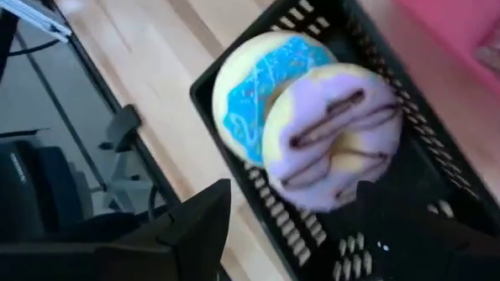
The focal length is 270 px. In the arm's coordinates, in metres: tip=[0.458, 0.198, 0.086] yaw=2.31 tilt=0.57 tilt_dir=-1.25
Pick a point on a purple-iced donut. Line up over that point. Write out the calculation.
Purple-iced donut: at (336, 143)
Going straight down, the gripper lands at: (323, 175)
Gap right in the picture ≈ 0.004 m
Gap up in the picture ≈ 0.014 m
Picture right, in the arm's axes = (cos(yaw), sin(yaw)) = (cos(2.31), sin(2.31)) = (-0.674, 0.739)
Picture up, in the arm's axes = (-sin(yaw), cos(yaw)) = (-0.739, -0.674)
Move = gap right × picture right + gap up × picture up = 0.004 × (-0.674, 0.739) + 0.014 × (-0.739, -0.674) = (-0.013, -0.006) m
New position = tip + move = (0.458, 0.198) + (-0.013, -0.006) = (0.445, 0.192) m
Distance to move = √((-0.013)² + (-0.006)²) = 0.014 m
Lined up to begin with (within 0.02 m)? 0.014 < 0.02, so yes
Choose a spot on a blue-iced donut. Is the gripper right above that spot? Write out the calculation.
Blue-iced donut: at (253, 89)
Going straight down, the gripper lands at: (323, 175)
Gap right in the picture ≈ -0.037 m
Gap up in the picture ≈ 0.043 m
Picture right, in the arm's axes = (cos(yaw), sin(yaw)) = (cos(2.31), sin(2.31)) = (-0.674, 0.739)
Picture up, in the arm's axes = (-sin(yaw), cos(yaw)) = (-0.739, -0.674)
Move = gap right × picture right + gap up × picture up = -0.037 × (-0.674, 0.739) + 0.043 × (-0.739, -0.674) = (-0.007, -0.056) m
New position = tip + move = (0.458, 0.198) + (-0.007, -0.056) = (0.451, 0.142) m
Distance to move = √((-0.007)² + (-0.056)²) = 0.056 m
Lined up (within 0.02 m)? 0.056 ≥ 0.02, so no
